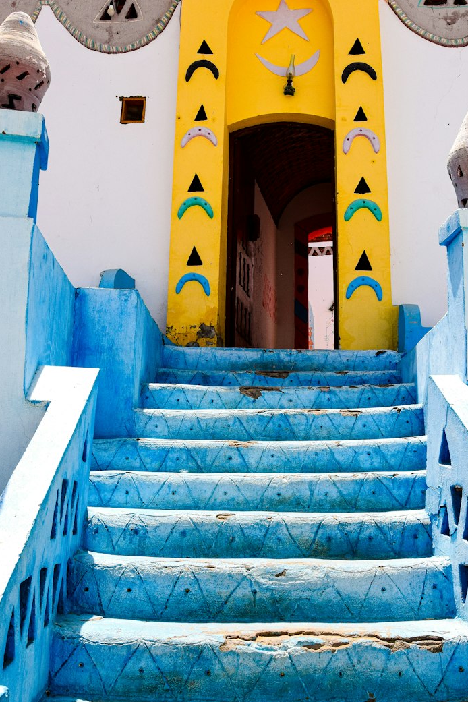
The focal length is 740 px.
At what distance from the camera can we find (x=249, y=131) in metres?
8.15

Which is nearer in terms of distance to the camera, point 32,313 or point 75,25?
point 32,313

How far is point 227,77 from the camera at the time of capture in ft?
26.0

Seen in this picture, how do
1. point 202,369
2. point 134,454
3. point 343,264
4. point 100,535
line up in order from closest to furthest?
point 100,535
point 134,454
point 202,369
point 343,264

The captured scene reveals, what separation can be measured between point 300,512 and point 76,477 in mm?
1101

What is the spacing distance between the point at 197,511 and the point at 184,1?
628 cm

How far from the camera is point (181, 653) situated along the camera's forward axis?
2.76 meters

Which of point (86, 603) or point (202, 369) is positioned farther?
point (202, 369)

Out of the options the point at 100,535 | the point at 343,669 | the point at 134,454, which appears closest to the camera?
the point at 343,669

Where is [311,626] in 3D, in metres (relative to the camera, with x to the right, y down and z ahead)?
(0.30, 1.07, 2.95)

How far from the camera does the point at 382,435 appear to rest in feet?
14.3

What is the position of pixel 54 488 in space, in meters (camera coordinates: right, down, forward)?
(-0.67, 0.51, 2.85)

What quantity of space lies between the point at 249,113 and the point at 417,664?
6241mm

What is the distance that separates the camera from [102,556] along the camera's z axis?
329 centimetres

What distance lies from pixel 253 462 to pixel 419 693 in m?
1.54

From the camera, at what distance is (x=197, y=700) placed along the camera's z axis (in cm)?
271

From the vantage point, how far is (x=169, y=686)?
2722 mm

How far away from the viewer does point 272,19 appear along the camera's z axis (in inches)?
315

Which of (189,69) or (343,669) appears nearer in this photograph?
(343,669)

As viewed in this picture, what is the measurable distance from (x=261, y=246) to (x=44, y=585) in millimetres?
9159

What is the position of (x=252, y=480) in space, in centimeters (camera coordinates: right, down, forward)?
(9, 65, 377)

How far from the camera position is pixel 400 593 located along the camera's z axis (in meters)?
3.16

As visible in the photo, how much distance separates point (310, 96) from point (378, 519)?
18.1 feet
